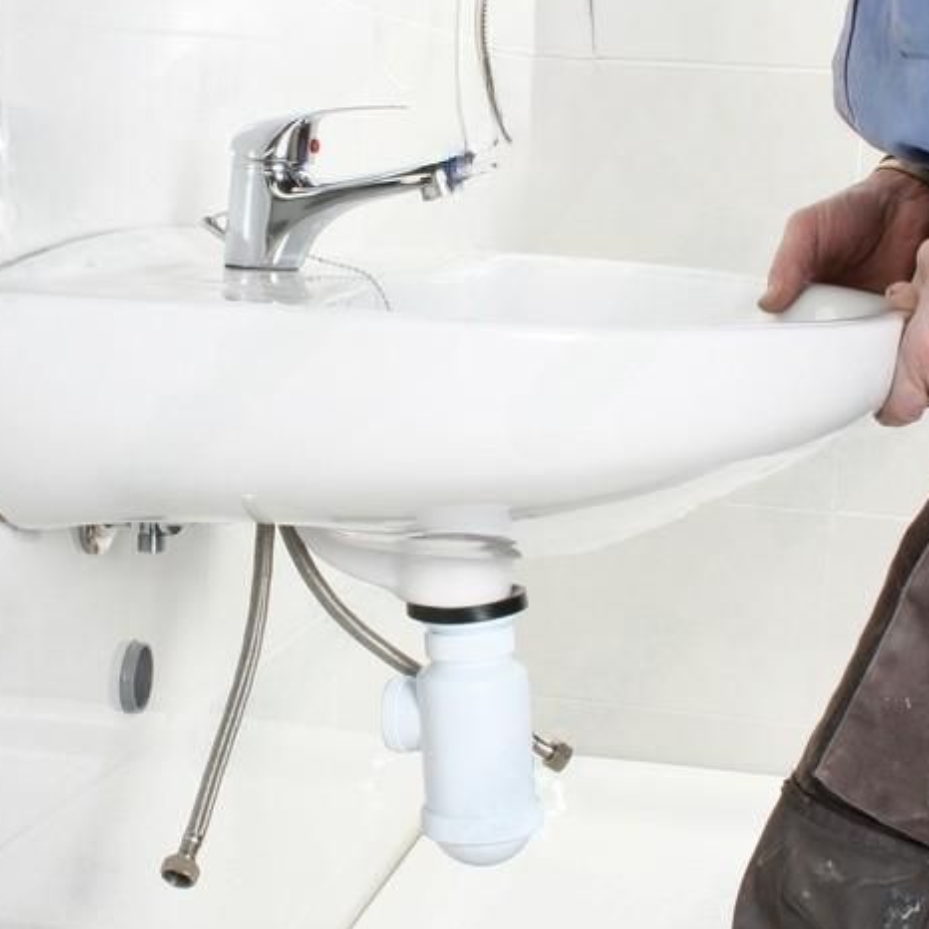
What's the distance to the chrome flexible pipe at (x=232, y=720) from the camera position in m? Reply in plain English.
The distance from the camera to the chrome flexible pipe at (x=232, y=720) is 1.48 metres.
